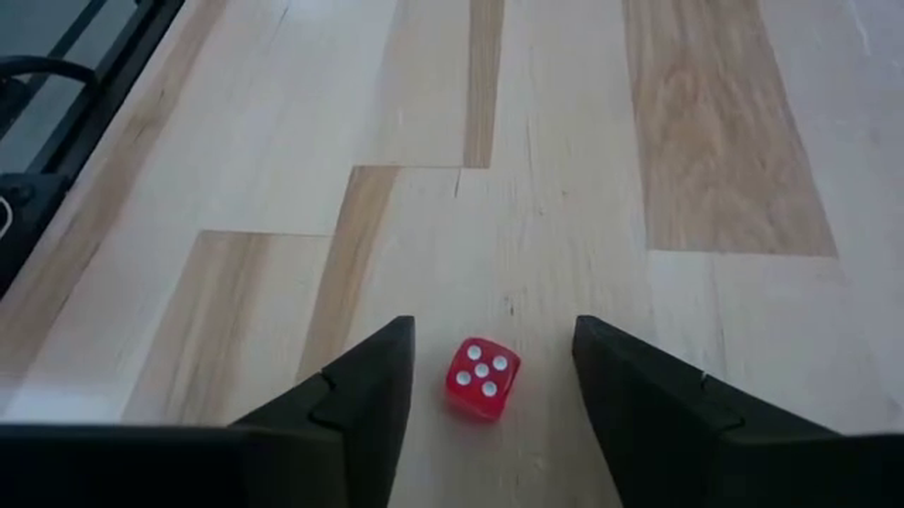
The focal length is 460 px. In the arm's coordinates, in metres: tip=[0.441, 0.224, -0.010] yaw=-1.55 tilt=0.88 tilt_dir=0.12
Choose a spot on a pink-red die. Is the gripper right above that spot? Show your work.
Pink-red die: pixel (485, 366)
Going straight down, the gripper lands at: (497, 334)
Gap right in the image ≈ -0.003 m
Gap up in the image ≈ -0.008 m
Image right, in the arm's axes = (cos(yaw), sin(yaw)) = (cos(-1.55), sin(-1.55)) = (0.021, -1.000)
Image up, in the arm's axes = (-sin(yaw), cos(yaw)) = (1.000, 0.021)
Move = gap right · image right + gap up · image up = -0.003 · (0.021, -1.000) + (-0.008) · (1.000, 0.021) = (-0.008, 0.003) m
Goal = tip + move = (0.441, 0.224) + (-0.008, 0.003) = (0.433, 0.227) m
Length of the move = √((-0.008)² + 0.003²) = 0.009 m
Lined up (within 0.02 m)? 0.009 < 0.02, so yes
